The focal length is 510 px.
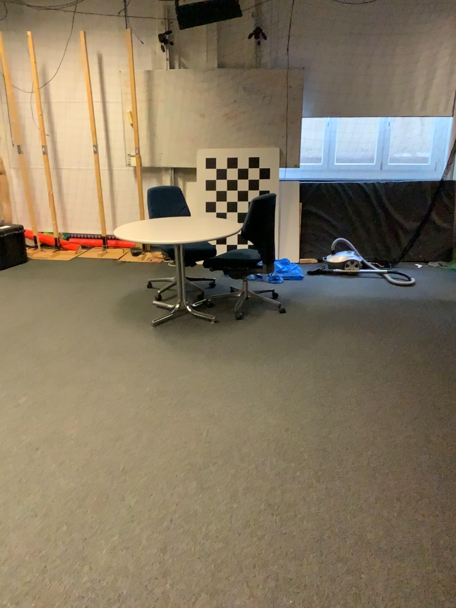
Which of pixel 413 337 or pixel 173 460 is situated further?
pixel 413 337

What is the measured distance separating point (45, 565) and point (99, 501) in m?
0.34

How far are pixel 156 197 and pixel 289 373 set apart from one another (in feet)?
7.66

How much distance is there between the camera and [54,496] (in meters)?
2.13

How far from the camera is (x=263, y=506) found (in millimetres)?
2074

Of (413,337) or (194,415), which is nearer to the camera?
(194,415)

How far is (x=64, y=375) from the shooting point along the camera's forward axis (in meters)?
3.17

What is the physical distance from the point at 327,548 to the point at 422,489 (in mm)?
561

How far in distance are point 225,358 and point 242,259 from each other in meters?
1.18

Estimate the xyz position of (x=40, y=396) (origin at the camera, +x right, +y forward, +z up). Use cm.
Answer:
(-108, 292, -57)

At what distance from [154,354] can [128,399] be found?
23.8 inches

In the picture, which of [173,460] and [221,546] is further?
[173,460]

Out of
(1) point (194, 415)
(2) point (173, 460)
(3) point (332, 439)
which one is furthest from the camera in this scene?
(1) point (194, 415)

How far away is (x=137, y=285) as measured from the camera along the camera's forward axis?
4898 millimetres

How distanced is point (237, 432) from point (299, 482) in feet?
1.54

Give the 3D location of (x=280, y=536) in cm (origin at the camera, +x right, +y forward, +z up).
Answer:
(20, 192, -91)

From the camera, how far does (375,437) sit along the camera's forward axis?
8.28 ft

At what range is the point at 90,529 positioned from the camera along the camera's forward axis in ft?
6.41

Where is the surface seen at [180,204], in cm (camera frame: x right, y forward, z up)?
(-44, 474, 87)

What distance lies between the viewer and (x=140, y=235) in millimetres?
3805

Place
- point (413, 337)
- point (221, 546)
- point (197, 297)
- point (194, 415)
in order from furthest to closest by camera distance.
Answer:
1. point (197, 297)
2. point (413, 337)
3. point (194, 415)
4. point (221, 546)

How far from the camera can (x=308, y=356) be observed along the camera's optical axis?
341 centimetres

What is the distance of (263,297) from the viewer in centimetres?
455
